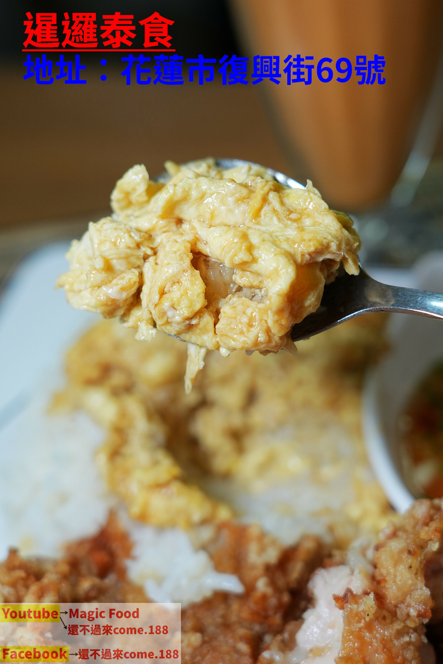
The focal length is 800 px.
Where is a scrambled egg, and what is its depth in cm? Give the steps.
Pixel: (228, 424)
Endpoints: (58, 400), (359, 432)
Size in pixels = sqrt((359 - 58)^2 + (432 - 400)^2) = 303 px
Real size ≈ 9.5 cm
Depth = focal length * real size / size in pixels = 800 * 9.5 / 303 = 25.1 cm
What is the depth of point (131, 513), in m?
0.229
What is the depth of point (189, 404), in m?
0.254
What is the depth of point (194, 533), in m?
0.227
